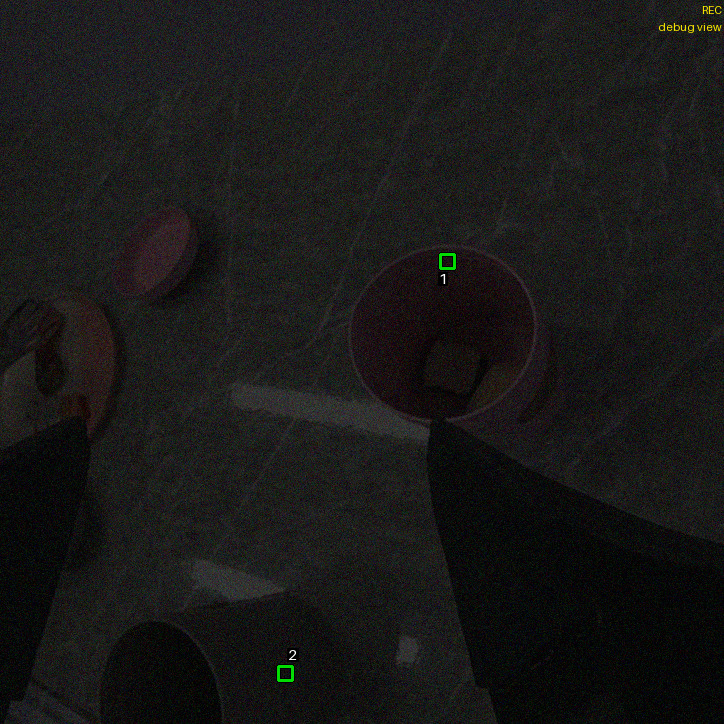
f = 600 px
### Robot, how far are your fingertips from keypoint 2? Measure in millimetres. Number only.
325

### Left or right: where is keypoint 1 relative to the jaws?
right

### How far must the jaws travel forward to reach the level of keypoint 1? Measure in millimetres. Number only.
196

